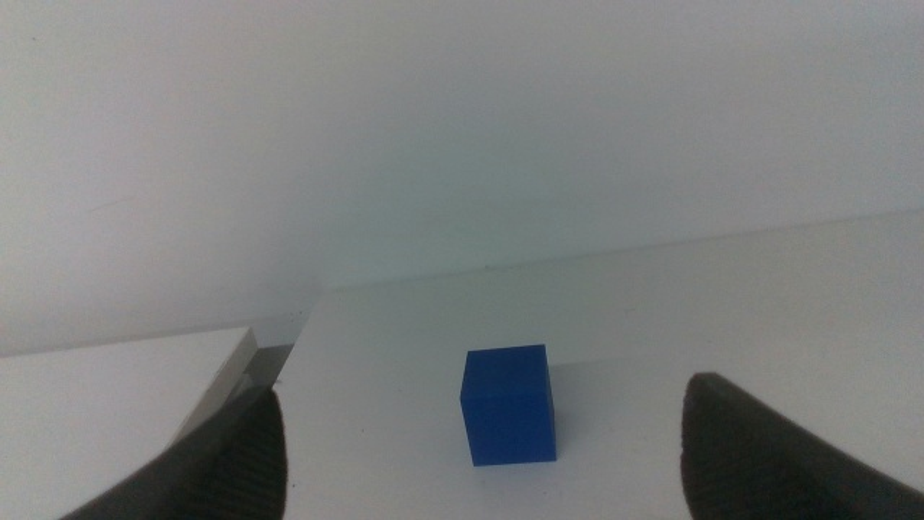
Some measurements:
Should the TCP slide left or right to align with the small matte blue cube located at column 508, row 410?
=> My answer: right.
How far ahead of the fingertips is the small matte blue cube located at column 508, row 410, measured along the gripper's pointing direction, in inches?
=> That'd be 8.6 inches.
